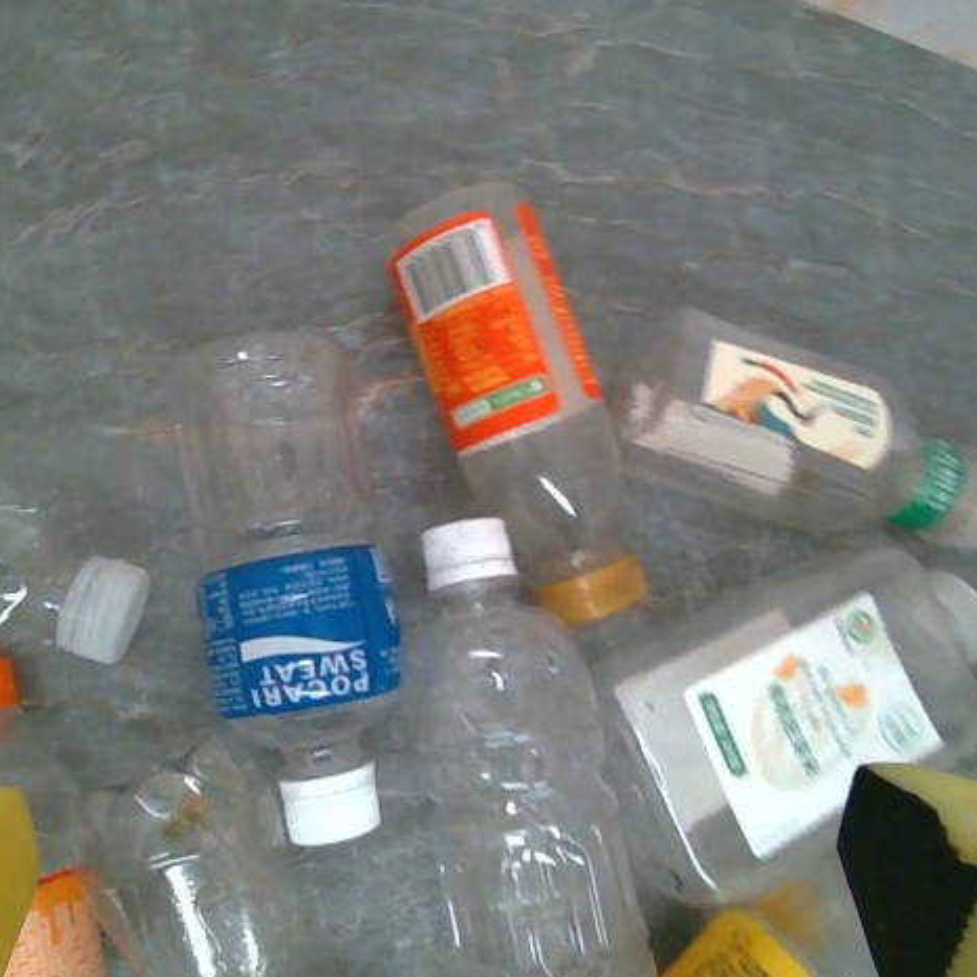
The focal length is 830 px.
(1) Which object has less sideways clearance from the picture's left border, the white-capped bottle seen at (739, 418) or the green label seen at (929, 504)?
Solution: the white-capped bottle
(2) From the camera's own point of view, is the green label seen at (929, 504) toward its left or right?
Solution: right
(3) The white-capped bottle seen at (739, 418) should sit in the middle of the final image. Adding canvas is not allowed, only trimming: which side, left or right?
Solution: left
